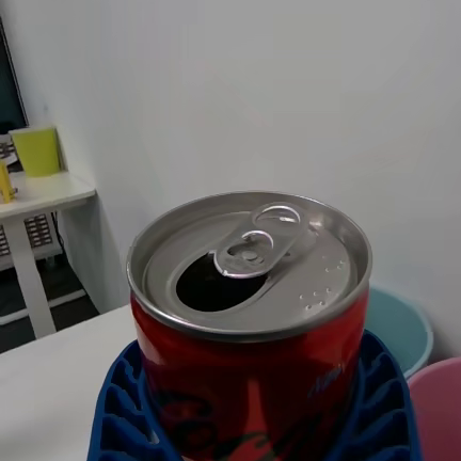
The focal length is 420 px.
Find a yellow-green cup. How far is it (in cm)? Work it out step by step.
Pixel: (37, 149)
Opposite edges: (33, 129), (43, 176)
Size in the image = sqrt((43 - 33)^2 + (176 - 129)^2) = 48 px
Real size: about 22.1 cm
Distance from the camera = focal length * real size / size in the image = 420 * 22.1 / 48 = 193.4 cm
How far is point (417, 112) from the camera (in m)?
0.35
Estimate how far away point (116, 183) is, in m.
1.20
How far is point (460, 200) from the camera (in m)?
0.34
